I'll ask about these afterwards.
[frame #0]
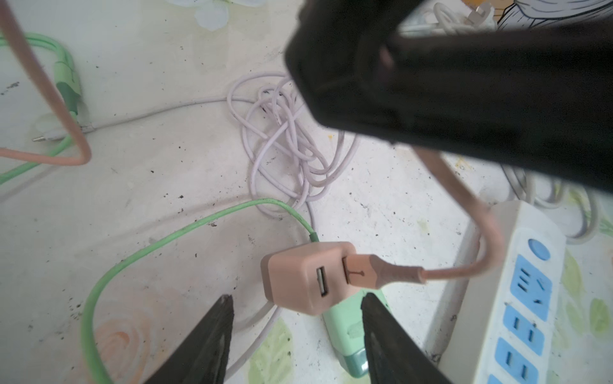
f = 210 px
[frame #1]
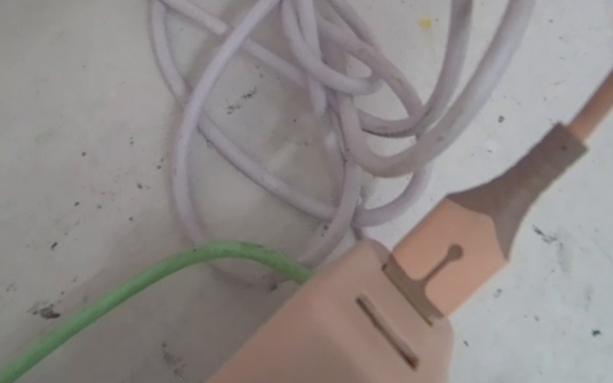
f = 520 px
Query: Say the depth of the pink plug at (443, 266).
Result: 7.6 cm.
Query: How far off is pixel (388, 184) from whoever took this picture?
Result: 14.2 cm.
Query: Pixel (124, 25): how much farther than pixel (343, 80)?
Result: 2.6 cm.
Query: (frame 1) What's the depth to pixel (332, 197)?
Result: 13.9 cm.
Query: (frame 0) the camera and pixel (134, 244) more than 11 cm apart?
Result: Yes.
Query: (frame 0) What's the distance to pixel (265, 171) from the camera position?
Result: 17.9 cm.
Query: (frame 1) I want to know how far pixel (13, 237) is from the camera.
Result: 12.7 cm.
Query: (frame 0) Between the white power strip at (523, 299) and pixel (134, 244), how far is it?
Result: 28.5 cm.
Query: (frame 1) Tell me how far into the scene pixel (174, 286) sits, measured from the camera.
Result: 12.8 cm.
